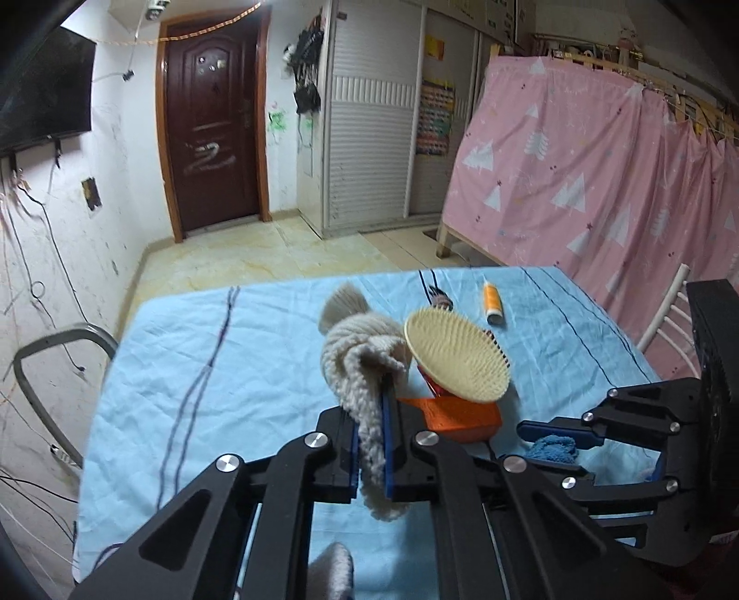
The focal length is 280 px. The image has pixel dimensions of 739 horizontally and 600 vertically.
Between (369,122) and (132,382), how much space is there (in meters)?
2.058

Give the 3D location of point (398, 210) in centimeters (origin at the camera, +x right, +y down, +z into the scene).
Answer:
(23.1, -87.1, 226.0)

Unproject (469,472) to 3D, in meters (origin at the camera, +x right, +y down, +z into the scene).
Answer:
(0.026, 0.041, 0.063)

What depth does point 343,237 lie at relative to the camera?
212.7 centimetres

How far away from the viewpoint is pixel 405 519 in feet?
0.416

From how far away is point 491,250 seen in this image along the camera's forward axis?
60.44 inches

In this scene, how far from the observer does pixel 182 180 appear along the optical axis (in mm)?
1773

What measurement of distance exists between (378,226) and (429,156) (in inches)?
30.02

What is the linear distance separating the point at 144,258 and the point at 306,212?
1459mm

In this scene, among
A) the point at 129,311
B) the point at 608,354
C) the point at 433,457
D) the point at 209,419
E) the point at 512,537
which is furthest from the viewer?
the point at 129,311

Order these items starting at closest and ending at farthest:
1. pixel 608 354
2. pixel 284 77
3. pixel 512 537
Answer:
pixel 512 537, pixel 608 354, pixel 284 77

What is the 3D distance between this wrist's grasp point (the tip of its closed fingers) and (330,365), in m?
0.029

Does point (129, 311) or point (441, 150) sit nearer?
point (129, 311)

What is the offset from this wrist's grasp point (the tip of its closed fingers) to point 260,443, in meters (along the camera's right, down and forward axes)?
(-0.069, 0.047, 0.026)

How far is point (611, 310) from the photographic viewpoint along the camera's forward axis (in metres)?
0.966

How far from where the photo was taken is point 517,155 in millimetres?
1244

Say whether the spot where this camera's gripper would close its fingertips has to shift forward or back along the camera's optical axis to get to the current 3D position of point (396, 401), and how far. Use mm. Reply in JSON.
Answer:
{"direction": "back", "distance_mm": 32}

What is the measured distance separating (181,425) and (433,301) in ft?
0.826

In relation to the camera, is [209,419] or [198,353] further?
[198,353]

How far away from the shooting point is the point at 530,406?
190mm

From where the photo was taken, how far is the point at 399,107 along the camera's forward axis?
1.667 metres

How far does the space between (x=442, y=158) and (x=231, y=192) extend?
186.4 centimetres

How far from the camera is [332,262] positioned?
1821 millimetres

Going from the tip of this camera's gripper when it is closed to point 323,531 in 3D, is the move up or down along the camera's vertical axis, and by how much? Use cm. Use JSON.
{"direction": "down", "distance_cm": 8.1}

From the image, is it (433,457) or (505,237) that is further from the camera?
(505,237)

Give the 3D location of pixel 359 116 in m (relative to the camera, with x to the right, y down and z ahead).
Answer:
(-0.083, -1.360, 1.597)

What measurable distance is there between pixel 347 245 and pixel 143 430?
1.974m
